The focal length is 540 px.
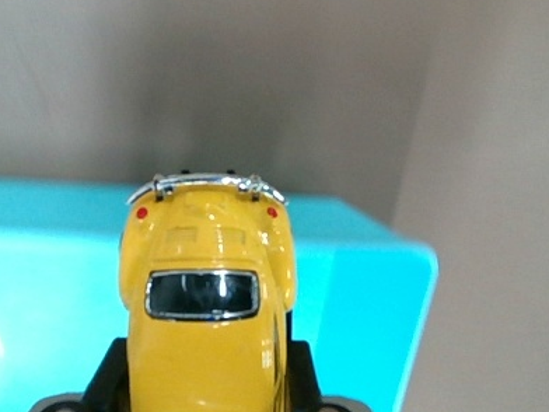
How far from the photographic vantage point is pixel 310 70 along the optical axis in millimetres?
342

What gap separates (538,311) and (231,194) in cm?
42.3

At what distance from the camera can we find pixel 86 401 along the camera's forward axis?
0.126m

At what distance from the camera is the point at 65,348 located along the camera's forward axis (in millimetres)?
358

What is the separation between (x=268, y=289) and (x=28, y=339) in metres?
0.278

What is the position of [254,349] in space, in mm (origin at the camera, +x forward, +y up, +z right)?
(127, -33, -5)

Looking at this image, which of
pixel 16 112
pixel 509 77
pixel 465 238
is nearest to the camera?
pixel 16 112

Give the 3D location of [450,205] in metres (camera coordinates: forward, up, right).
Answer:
(0.414, 0.001, 0.131)

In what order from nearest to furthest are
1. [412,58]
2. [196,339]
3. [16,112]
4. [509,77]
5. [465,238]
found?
[196,339]
[16,112]
[412,58]
[509,77]
[465,238]

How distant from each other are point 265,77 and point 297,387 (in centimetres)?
23.4

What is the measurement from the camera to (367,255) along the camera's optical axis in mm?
351

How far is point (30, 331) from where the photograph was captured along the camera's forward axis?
347mm

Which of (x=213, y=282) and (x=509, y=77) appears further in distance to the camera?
(x=509, y=77)

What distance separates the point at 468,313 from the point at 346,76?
230 mm

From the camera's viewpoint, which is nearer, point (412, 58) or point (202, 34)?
point (202, 34)

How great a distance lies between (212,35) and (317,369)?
0.252 metres

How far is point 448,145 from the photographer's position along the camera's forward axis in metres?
0.395

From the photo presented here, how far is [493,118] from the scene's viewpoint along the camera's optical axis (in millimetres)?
399

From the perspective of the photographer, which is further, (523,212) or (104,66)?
(523,212)

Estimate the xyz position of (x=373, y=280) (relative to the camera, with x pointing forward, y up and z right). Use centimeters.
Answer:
(34.6, -4.6, 6.1)

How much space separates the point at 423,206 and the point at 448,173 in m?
0.031

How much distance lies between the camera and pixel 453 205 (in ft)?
1.360

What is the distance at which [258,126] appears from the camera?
1.129 ft
